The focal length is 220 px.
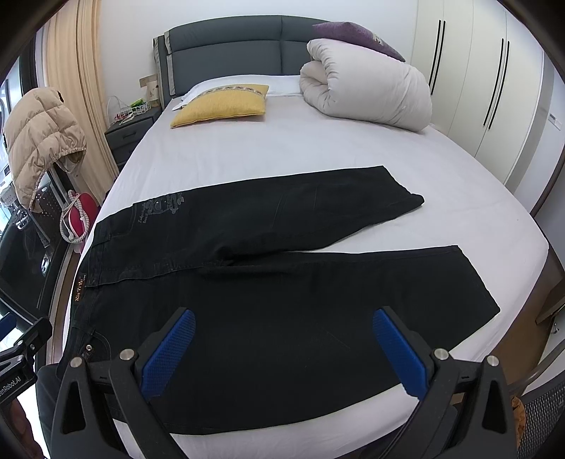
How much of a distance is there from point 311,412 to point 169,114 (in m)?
1.350

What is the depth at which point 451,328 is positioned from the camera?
9.27 inches

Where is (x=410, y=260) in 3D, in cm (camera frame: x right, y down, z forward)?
(21.8, 2.8, 32.4)

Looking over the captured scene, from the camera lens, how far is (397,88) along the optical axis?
0.706 m

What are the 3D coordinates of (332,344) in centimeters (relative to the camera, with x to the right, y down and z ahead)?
(5.9, 11.9, 23.6)

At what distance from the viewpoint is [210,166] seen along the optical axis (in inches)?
20.37

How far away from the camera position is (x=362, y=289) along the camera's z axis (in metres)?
0.288

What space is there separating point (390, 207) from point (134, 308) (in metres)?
0.494

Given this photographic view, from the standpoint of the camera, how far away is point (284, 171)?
1.633 feet

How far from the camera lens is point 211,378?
202 mm

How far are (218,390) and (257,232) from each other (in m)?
0.237

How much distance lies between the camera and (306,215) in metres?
0.384

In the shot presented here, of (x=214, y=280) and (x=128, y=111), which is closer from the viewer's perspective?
(x=214, y=280)

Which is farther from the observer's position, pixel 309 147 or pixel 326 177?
pixel 309 147

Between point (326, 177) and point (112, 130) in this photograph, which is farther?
point (112, 130)

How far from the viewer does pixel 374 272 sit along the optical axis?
1.009 feet

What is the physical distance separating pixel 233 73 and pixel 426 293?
1.741 meters

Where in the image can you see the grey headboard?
(226, 46)
